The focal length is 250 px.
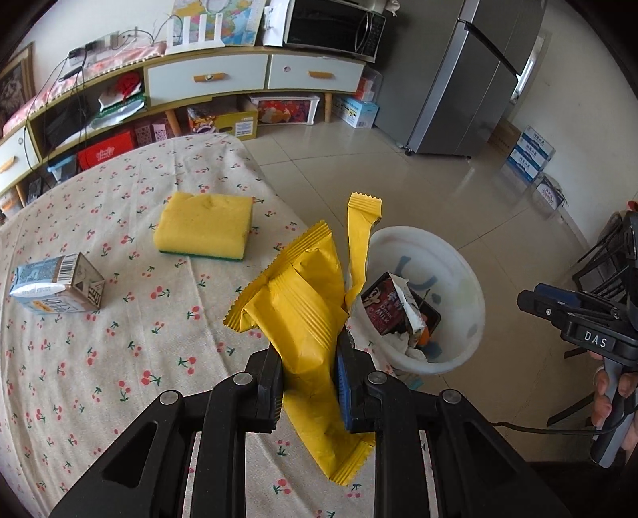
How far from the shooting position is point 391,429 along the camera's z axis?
52mm

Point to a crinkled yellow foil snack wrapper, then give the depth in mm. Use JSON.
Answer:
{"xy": [307, 315], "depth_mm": 98}

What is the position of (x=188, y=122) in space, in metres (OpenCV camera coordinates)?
(-0.531, -0.572, 0.802)

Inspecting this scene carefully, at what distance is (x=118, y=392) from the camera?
12.0 centimetres

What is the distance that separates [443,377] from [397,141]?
1166mm

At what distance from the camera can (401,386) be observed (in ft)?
0.233

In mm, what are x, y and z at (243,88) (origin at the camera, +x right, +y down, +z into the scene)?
(-295, -690, 784)

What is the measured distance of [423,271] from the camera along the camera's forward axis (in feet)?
1.160

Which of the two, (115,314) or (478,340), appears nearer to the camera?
(115,314)

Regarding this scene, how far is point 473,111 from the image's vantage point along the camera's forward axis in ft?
3.435

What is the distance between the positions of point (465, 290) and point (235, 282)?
0.290 meters

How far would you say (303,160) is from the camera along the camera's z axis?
89.8 cm

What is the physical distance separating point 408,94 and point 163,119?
1144 millimetres

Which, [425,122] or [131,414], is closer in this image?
[131,414]

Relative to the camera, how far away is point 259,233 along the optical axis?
24.7 cm

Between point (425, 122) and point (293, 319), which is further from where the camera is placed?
point (425, 122)

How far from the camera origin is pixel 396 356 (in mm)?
207

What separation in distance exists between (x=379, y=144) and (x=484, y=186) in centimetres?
77.4
